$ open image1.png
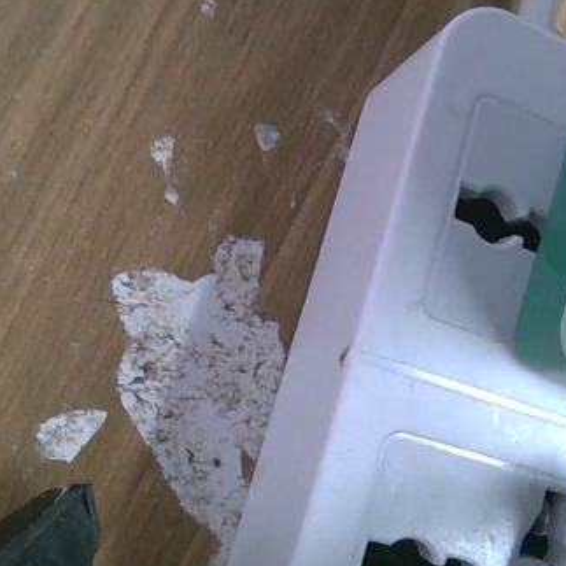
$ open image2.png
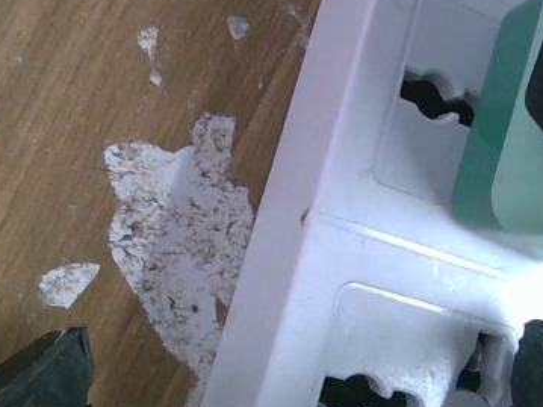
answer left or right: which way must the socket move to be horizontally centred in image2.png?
Left

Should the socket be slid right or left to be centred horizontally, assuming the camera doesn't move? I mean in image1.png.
Left

